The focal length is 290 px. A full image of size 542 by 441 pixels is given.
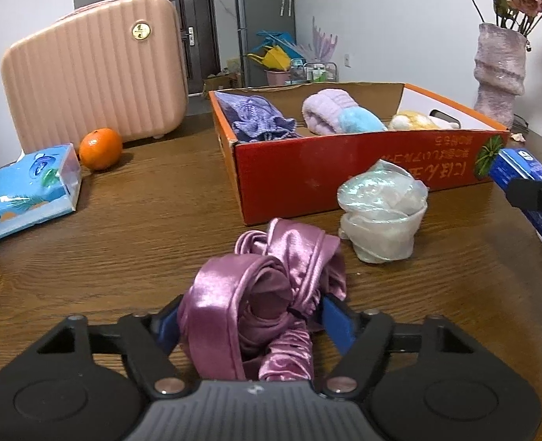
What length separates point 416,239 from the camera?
0.214 m

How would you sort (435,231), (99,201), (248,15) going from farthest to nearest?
1. (248,15)
2. (99,201)
3. (435,231)

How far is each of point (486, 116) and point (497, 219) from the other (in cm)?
14.8

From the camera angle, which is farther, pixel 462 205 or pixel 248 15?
pixel 248 15

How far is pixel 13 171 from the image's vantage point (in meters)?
0.240

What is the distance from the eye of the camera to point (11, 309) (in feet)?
0.530

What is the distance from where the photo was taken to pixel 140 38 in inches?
12.66

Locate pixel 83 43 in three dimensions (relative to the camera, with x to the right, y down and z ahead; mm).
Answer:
(-263, -256, 298)

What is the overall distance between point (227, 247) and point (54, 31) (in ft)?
1.339

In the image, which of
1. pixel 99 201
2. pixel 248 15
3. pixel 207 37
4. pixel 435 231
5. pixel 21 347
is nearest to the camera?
pixel 21 347

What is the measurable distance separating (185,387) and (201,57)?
477.7cm

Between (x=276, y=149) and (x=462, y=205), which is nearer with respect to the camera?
(x=276, y=149)

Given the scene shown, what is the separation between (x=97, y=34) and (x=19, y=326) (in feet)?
1.237

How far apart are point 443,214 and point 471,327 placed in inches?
4.90

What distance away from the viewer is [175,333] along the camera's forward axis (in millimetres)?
108

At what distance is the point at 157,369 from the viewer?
6.3 cm

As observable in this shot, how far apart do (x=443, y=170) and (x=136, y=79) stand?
408mm

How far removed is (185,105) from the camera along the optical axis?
41.6cm

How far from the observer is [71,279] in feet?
0.628

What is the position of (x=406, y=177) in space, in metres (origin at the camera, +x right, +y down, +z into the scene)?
(0.091, -0.029, 0.181)

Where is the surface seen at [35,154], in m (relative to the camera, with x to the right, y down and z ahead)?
(-0.278, -0.082, 0.260)

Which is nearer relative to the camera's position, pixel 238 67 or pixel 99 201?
pixel 99 201

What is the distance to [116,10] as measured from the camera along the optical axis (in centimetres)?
28.6
